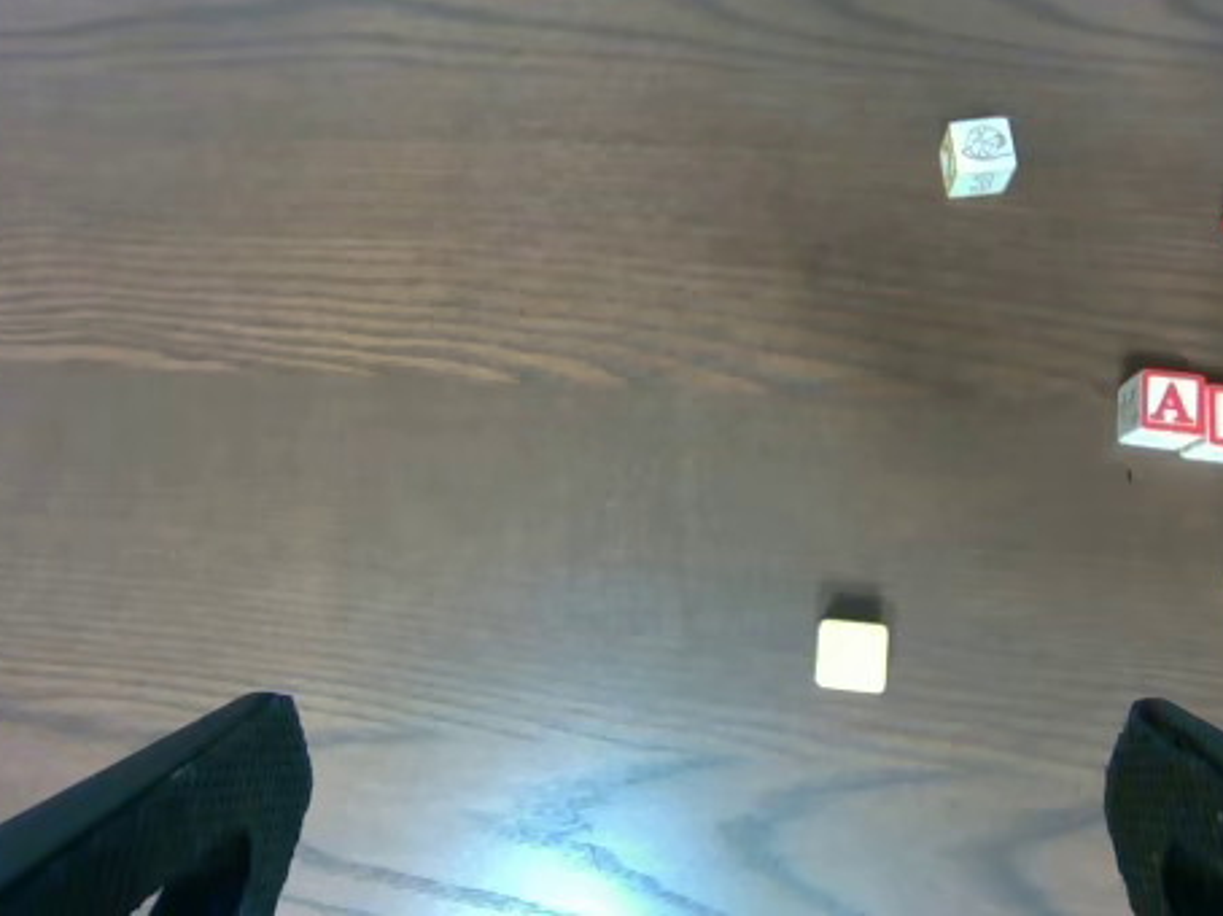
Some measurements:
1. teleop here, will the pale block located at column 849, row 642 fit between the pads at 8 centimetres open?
yes
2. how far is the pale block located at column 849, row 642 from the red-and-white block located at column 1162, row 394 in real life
approx. 18.6 centimetres
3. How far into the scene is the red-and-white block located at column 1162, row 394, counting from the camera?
approx. 40.7 centimetres
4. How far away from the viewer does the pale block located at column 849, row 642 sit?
approx. 39.3 centimetres
